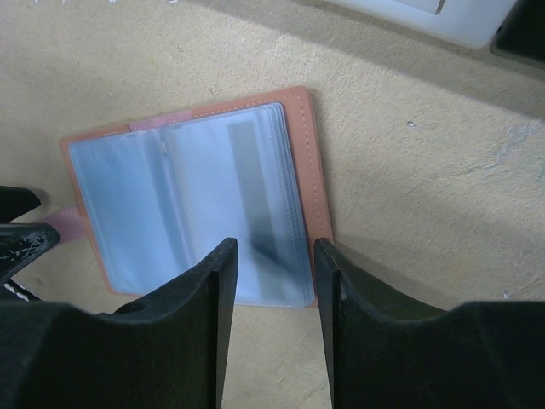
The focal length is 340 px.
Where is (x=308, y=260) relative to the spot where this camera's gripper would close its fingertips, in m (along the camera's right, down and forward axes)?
(0.015, 0.008, 0.005)

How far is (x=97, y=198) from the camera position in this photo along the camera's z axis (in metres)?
0.19

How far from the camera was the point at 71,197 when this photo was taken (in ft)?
0.70

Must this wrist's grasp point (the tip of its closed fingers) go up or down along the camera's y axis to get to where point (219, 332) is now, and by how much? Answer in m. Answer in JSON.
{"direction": "down", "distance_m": 0.020}

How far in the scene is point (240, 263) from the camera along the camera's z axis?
0.17m

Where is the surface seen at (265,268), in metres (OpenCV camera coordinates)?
(-0.006, 0.029, 0.164)

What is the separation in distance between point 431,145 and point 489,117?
2.1cm

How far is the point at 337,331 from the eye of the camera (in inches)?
3.40

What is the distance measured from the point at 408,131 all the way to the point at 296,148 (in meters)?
0.04

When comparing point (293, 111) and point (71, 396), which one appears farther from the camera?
point (293, 111)

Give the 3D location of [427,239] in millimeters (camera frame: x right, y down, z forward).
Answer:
(62, 13, 139)

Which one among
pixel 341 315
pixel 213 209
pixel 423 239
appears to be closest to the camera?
pixel 341 315

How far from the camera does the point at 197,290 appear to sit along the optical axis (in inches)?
3.42

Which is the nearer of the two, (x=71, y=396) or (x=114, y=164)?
(x=71, y=396)

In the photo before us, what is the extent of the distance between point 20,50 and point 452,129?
234 mm

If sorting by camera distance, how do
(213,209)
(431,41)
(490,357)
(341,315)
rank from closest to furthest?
(490,357), (341,315), (431,41), (213,209)

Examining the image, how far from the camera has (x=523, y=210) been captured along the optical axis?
4.83 inches

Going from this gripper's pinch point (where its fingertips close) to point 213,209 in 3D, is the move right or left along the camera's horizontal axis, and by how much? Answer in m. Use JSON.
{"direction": "left", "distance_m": 0.031}

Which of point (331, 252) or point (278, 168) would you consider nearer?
point (331, 252)

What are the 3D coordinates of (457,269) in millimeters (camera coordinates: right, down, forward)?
(75, 25, 138)

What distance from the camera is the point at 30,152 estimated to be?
21.7cm

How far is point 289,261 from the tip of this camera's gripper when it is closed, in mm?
14

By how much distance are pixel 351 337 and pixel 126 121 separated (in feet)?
0.54

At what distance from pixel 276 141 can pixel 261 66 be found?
0.03 m

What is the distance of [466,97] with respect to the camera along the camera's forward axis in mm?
119

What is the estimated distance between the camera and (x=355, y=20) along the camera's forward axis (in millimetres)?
125
